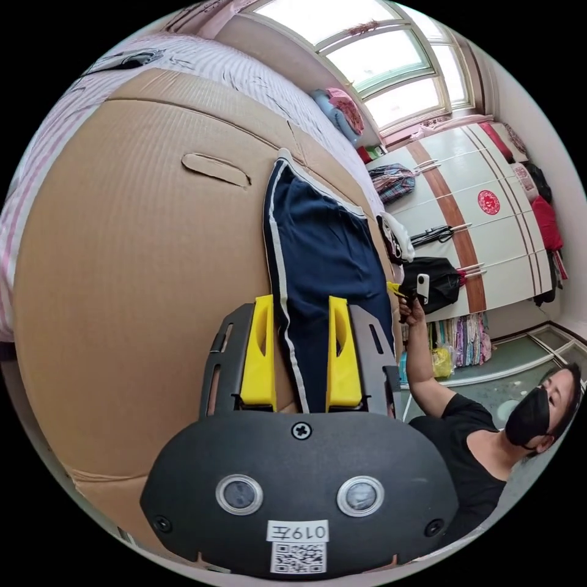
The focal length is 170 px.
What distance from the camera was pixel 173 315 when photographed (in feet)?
0.546

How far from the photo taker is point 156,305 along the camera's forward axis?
0.154 metres

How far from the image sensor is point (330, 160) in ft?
2.424

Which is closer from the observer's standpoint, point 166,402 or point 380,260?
point 166,402

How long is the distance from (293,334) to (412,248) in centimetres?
149.9

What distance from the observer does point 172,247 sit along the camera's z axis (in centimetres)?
17.6

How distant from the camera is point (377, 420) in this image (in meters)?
0.048

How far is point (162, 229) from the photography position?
16.8 centimetres

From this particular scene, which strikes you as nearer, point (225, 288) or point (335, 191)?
point (225, 288)

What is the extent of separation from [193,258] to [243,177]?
21.1cm

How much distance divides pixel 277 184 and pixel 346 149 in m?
1.811

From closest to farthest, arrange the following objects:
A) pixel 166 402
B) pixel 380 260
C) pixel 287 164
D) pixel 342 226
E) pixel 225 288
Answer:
1. pixel 166 402
2. pixel 225 288
3. pixel 287 164
4. pixel 342 226
5. pixel 380 260

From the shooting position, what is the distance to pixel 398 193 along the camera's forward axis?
2175 millimetres

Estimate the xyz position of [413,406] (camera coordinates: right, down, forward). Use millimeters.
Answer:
(1439, 1329, 1568)

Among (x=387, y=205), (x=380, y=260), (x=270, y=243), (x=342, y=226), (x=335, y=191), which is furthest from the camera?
(x=387, y=205)

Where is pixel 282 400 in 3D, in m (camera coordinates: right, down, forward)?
(-0.023, 0.164, 0.248)

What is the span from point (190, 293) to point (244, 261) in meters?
0.100

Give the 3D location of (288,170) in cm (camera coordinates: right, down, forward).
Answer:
(-1.9, -32.0, 36.2)

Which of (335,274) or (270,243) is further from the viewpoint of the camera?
(335,274)

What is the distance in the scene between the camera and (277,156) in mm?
359

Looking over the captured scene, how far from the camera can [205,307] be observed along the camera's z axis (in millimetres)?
197

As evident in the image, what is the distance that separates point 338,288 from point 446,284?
2411 millimetres

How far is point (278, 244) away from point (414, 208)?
9.934 feet
